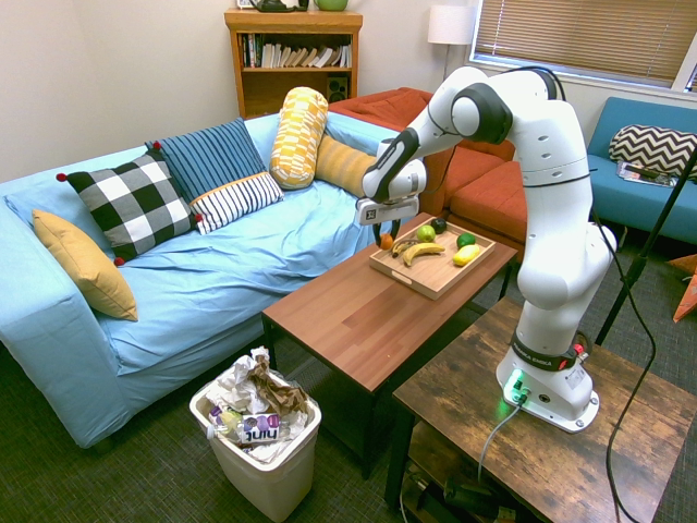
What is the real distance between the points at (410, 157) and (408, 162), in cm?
2.2
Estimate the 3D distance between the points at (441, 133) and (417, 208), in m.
0.41
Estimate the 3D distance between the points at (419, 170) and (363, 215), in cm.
22.8
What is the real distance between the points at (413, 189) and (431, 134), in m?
0.21
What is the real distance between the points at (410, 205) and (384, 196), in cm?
23.7
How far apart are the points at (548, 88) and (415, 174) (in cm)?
40.0
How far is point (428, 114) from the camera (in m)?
0.95
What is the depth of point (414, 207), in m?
1.34
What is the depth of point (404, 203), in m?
1.32
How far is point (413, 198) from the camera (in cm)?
130.5
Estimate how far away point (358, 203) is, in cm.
127.5
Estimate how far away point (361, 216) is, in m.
1.29
